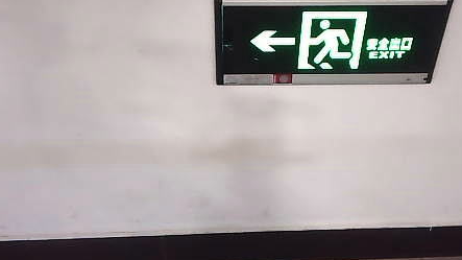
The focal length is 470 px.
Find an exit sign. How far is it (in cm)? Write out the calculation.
Pixel: (275, 40)
Opposite edges: (215, 39), (441, 39)
Span in pixels = 441 - 215 = 226 px
True span ~ 38.3 cm
Depth = focal length * true span / span in pixels = 470 * 38.3 / 226 = 79.7 cm
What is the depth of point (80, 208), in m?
1.032
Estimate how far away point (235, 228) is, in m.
1.097
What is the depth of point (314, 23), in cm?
77.8
